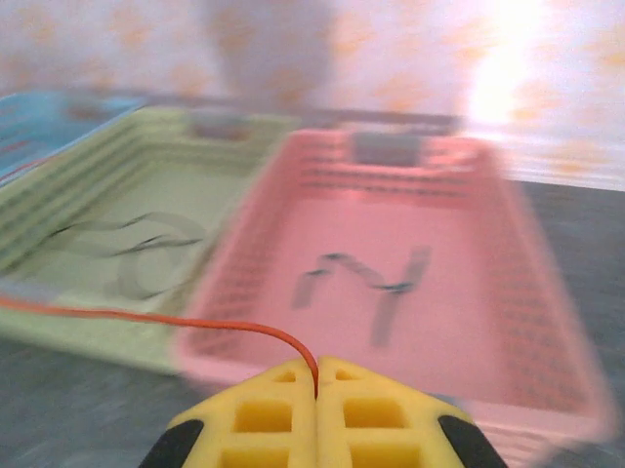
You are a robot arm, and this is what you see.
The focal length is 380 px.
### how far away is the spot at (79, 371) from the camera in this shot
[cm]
I'd say 27.7 centimeters.

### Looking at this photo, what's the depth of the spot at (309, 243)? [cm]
That's 38.6 centimeters.

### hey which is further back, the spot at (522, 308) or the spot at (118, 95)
That would be the spot at (118, 95).

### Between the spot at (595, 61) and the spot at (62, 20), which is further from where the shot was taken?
The spot at (62, 20) is further.

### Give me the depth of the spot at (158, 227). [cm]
Approximately 40.7 centimeters.

